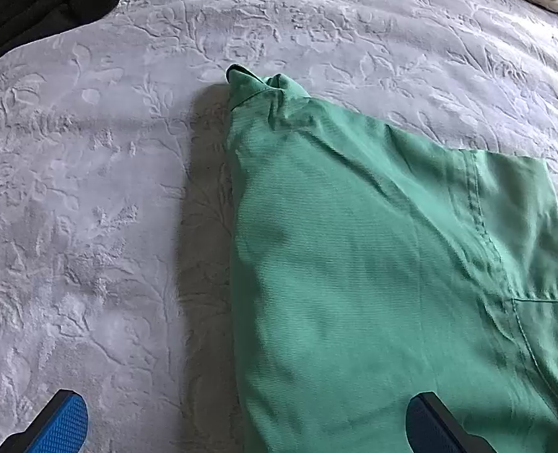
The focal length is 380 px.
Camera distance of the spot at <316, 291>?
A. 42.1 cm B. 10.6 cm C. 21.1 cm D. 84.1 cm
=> C
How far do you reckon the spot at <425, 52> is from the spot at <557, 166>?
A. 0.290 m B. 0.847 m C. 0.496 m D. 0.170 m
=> D
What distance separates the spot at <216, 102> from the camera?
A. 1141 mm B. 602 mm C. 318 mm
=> C
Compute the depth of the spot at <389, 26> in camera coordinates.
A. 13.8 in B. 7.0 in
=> A
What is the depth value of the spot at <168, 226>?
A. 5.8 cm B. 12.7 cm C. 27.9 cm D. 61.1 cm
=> C
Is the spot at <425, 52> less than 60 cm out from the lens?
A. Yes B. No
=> A
